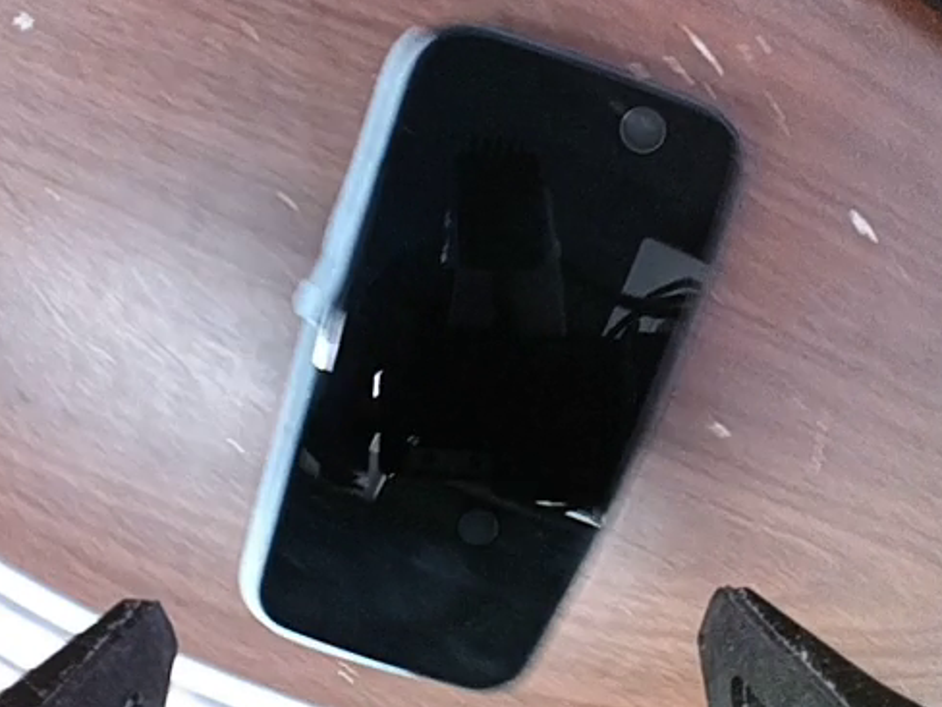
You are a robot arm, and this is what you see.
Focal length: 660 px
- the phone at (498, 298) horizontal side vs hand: Right
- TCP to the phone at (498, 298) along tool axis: 6.0 cm
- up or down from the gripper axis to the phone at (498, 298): Up
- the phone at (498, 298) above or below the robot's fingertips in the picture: Above
